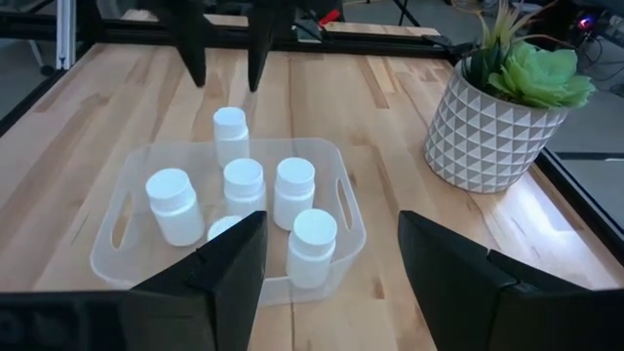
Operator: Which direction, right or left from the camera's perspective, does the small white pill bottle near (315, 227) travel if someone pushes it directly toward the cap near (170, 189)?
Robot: Left
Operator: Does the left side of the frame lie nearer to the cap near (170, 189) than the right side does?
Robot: Yes
